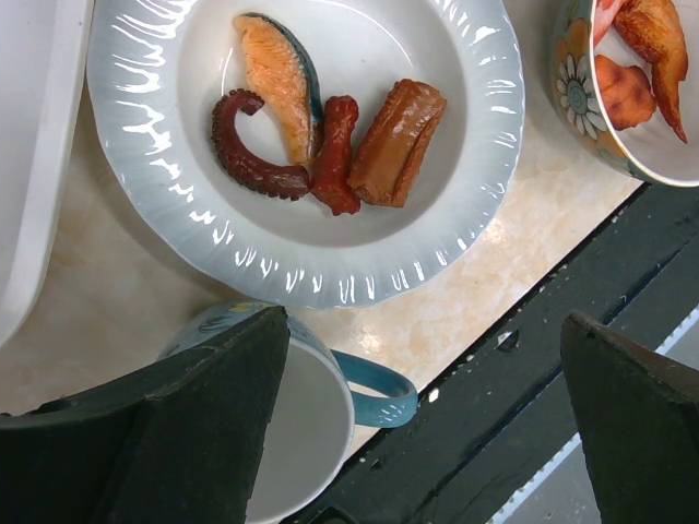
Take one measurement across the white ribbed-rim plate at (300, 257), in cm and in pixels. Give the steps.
True size ≈ 20.2 cm
Opposite edges: (106, 153), (518, 153)
Size in pixels = 518 − 106 = 412 px
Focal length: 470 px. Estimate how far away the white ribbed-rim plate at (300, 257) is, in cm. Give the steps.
Distance from the camera = focal length × true size / size in pixels = 470 × 20.2 / 412 = 23.0 cm
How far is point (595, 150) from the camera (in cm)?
27.3
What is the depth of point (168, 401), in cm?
8.1
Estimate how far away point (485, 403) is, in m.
0.336
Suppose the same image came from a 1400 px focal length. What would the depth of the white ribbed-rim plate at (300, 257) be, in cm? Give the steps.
Distance from the camera = focal length × true size / size in pixels = 1400 × 20.2 / 412 = 68.6 cm
